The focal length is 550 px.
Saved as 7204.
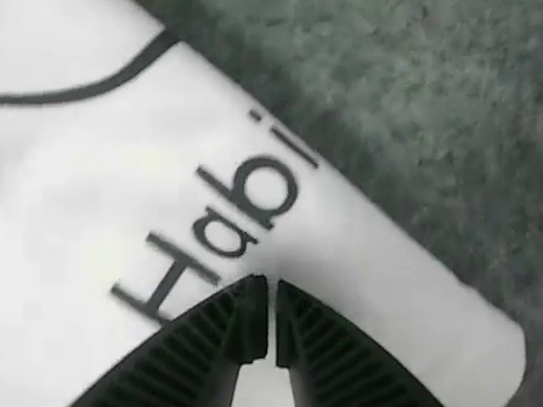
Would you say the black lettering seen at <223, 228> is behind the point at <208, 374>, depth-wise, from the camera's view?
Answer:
Yes
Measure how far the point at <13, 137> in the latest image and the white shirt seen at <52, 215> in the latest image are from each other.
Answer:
Best guess: 1.7 cm.
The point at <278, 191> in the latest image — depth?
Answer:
Roughly 12.5 cm.
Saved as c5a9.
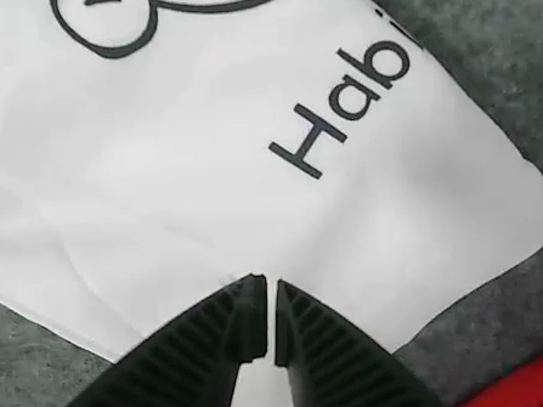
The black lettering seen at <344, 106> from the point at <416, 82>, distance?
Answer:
About 2.2 cm apart.
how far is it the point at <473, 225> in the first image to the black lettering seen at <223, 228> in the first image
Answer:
I get 6.0 cm.
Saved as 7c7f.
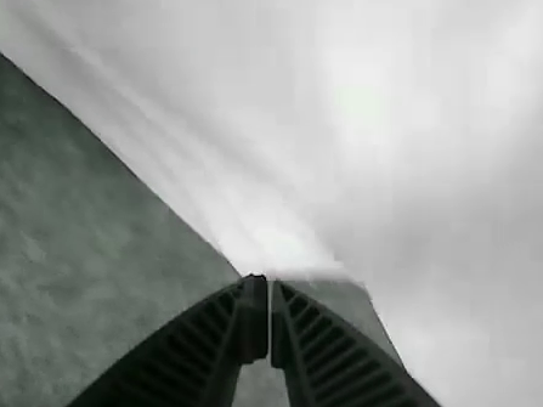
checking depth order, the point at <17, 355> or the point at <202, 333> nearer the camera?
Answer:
The nearer one is the point at <202, 333>.
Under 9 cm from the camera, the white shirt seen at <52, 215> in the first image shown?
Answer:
No
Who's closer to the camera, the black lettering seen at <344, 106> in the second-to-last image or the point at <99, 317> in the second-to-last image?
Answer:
The black lettering seen at <344, 106> in the second-to-last image.
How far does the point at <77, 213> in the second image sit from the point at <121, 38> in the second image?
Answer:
Straight line: 5.9 cm.
